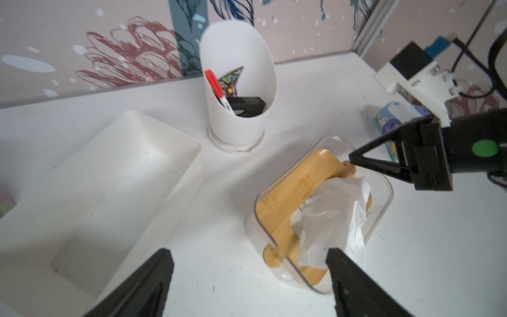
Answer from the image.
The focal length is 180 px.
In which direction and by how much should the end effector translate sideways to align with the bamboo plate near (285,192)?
Right by 0.047 m.
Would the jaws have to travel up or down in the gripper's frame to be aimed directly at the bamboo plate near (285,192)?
Down.
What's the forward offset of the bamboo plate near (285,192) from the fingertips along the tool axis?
0.128 m.
